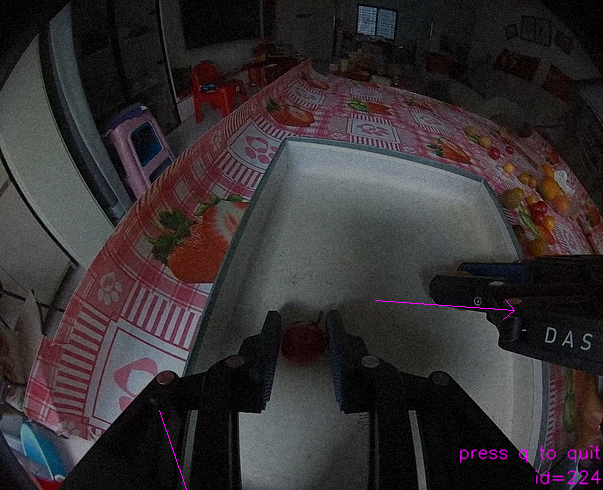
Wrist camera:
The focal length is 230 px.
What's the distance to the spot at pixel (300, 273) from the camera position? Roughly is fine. roughly 6 inches
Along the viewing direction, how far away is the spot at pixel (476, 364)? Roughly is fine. roughly 4 inches
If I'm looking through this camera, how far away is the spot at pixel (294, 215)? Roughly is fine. roughly 7 inches
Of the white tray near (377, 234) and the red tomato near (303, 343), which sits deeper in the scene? the white tray
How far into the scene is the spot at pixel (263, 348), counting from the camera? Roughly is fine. roughly 3 inches
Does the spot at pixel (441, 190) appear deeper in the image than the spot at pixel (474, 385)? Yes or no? yes
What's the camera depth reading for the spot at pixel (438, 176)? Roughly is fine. roughly 8 inches
